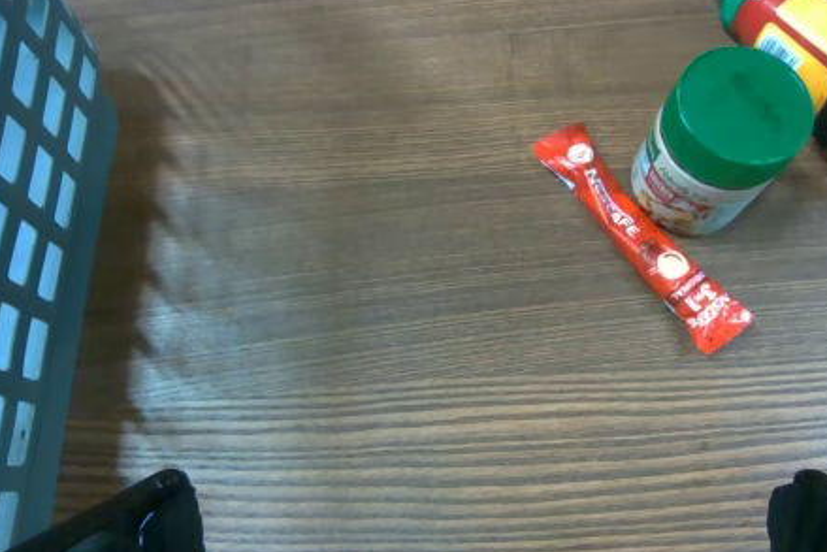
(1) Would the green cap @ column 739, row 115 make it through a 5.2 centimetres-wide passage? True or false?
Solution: False
